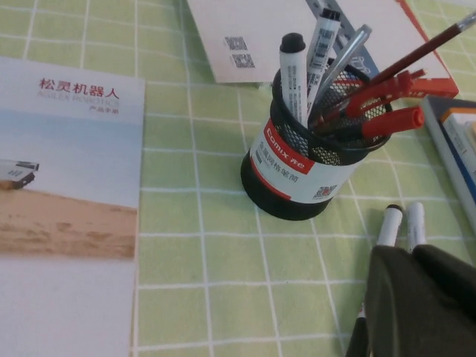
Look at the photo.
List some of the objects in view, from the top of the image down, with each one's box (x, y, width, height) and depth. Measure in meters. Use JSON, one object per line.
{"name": "book", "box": [187, 0, 271, 98], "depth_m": 0.464}
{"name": "white marker", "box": [306, 8, 35, 109], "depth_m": 0.302}
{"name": "silver pen", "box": [314, 25, 58, 78], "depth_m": 0.325}
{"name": "white marker", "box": [280, 33, 27, 96], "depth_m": 0.273}
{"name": "book", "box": [0, 57, 145, 300], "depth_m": 0.358}
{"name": "black mesh pen holder", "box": [240, 65, 152, 156], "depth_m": 0.320}
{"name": "red pen", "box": [324, 69, 101, 53], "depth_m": 0.313}
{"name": "book", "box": [420, 95, 56, 139], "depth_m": 0.479}
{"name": "red pen", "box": [324, 106, 101, 35], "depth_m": 0.295}
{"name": "book", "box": [440, 107, 36, 77], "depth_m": 0.442}
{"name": "white marker", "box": [408, 202, 18, 50], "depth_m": 0.376}
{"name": "white marker", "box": [376, 205, 27, 42], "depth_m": 0.379}

